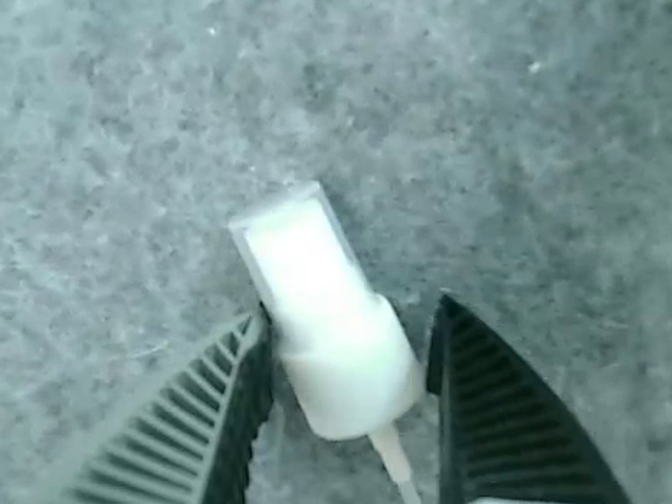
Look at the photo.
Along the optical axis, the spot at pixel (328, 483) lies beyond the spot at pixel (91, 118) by 1 inch.
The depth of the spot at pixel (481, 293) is 5 inches.
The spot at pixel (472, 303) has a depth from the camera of 5 inches.
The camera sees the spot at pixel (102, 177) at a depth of 4 inches.
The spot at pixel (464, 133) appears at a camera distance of 5 inches.
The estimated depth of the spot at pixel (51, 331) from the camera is 5 inches.
